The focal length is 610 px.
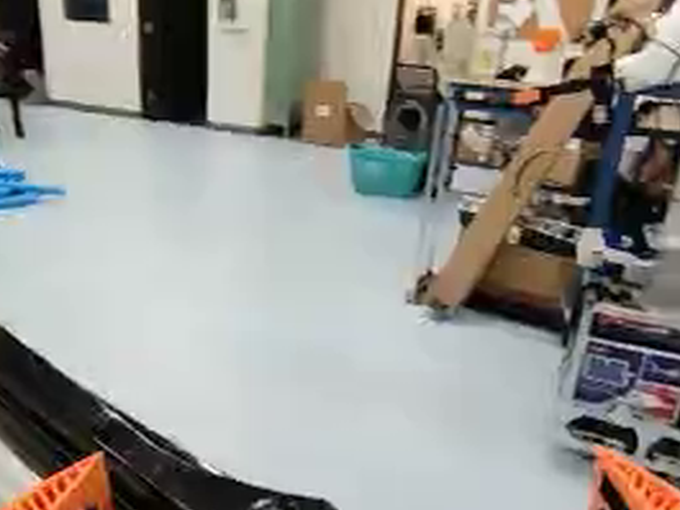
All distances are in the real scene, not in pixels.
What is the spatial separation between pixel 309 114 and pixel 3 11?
3732 millimetres

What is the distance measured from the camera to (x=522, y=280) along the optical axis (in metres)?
2.45

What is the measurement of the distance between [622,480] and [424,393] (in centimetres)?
178.2

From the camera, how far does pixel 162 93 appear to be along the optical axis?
6.97 meters

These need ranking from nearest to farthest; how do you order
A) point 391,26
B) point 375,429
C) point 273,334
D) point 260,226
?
1. point 375,429
2. point 273,334
3. point 260,226
4. point 391,26

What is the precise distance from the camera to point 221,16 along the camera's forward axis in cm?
647.9

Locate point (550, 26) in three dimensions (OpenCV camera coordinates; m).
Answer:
(1.581, -1.689, 4.834)

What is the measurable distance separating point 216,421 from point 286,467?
0.894ft

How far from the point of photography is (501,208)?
236.4 centimetres

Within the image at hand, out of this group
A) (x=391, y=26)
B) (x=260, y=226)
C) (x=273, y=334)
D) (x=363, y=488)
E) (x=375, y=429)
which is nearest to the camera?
(x=363, y=488)

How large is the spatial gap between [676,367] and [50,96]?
24.948 feet

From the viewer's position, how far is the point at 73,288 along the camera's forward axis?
7.968 feet

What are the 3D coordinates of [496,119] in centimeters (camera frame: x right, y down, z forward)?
(116.6, -99.1, 471.9)

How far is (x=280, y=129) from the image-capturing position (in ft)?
22.01

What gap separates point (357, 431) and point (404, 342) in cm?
62.7

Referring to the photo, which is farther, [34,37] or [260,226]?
[34,37]

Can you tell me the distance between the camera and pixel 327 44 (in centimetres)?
650.6

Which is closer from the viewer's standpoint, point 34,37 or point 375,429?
point 375,429

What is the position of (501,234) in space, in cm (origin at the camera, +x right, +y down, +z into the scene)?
(61.7, -7.1, 236.4)

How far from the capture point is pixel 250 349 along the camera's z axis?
205.5 cm

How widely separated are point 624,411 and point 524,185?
1054 millimetres

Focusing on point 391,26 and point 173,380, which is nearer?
point 173,380

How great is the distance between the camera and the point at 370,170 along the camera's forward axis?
4543mm
